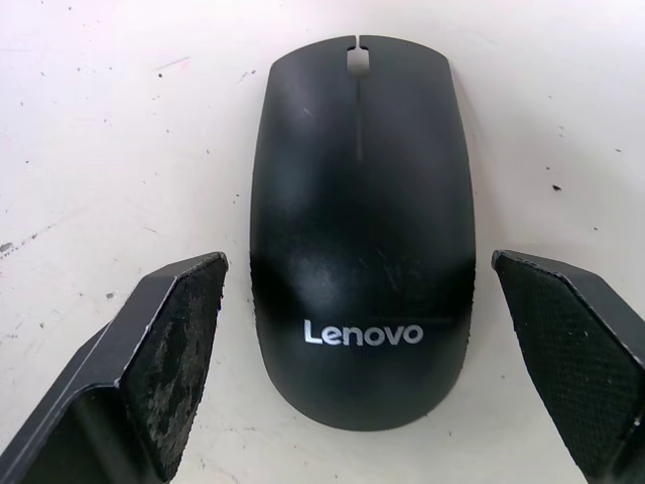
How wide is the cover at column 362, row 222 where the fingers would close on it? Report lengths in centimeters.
about 5.9 cm
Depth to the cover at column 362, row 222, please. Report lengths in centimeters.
about 9.4 cm
